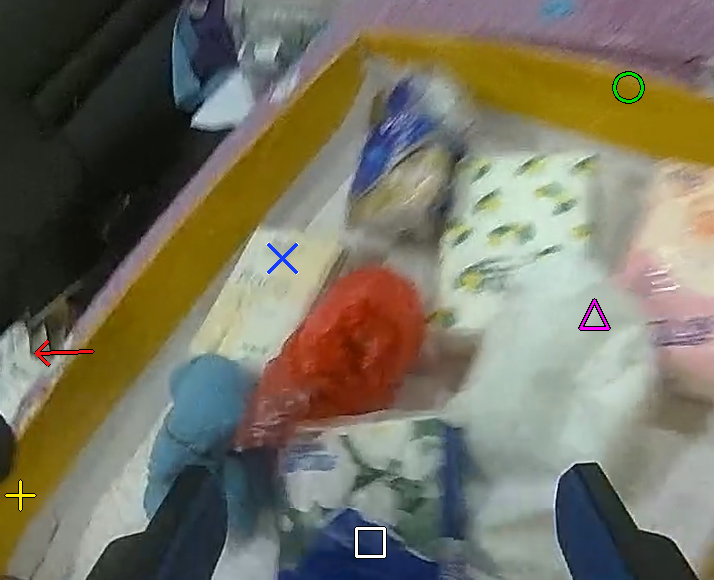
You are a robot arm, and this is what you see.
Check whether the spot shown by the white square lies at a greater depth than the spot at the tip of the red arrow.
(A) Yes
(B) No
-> (B)
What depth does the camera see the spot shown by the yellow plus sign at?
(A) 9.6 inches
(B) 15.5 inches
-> (A)
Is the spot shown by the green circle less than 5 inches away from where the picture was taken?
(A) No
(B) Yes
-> (A)
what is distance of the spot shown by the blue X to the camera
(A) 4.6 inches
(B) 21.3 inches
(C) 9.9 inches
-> (C)
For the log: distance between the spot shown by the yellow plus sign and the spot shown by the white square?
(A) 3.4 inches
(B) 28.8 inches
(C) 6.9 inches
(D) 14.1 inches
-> (C)
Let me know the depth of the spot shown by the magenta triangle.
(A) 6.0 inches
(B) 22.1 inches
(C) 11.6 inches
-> (A)
